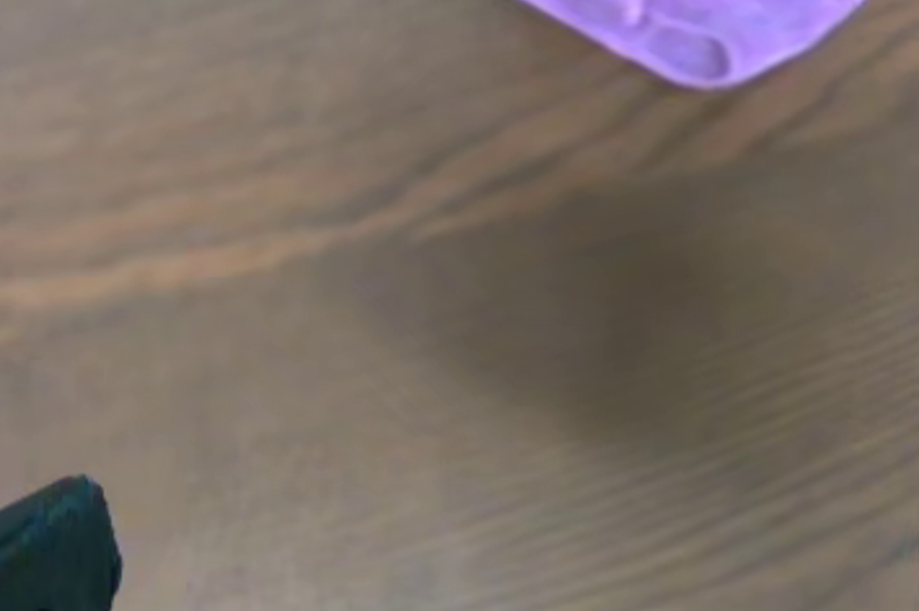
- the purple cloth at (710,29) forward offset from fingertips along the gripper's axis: 27.4 cm
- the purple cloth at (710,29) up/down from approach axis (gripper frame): 0.8 cm up
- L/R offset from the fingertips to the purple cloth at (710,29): 7.9 cm to the right
